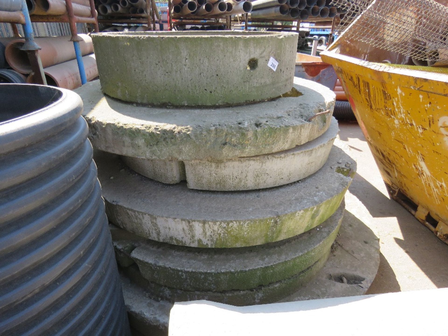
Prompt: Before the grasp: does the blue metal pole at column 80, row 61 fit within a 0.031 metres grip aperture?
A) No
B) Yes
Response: A) No

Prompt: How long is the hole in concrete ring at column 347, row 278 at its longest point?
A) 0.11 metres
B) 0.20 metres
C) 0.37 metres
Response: B) 0.20 metres

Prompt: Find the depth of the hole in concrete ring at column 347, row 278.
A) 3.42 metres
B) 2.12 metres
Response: B) 2.12 metres

